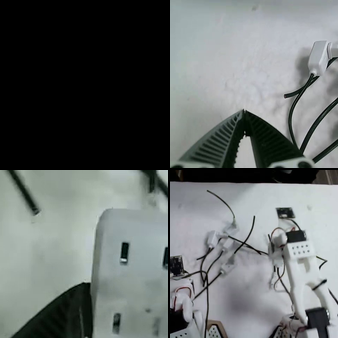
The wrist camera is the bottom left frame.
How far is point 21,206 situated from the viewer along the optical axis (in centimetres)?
21.0

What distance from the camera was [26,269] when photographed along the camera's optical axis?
221 millimetres

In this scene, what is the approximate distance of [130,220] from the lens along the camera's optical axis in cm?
12.0

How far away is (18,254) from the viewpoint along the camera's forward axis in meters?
0.22

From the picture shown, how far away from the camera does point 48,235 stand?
0.698 ft

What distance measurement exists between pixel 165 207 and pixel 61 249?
2.39 inches

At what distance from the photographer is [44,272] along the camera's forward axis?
0.22 meters

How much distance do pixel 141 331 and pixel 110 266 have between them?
2.5cm

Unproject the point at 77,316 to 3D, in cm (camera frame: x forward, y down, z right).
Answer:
(12.1, 1.9, -0.2)

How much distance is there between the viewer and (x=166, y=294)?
123mm

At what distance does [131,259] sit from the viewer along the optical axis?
0.400ft

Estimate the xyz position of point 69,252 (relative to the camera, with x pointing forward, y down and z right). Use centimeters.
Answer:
(21.4, -0.1, -0.8)

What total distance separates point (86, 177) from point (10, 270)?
67 mm

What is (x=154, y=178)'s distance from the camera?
191 mm

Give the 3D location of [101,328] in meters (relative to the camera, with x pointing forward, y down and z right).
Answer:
(0.131, 0.025, 0.006)
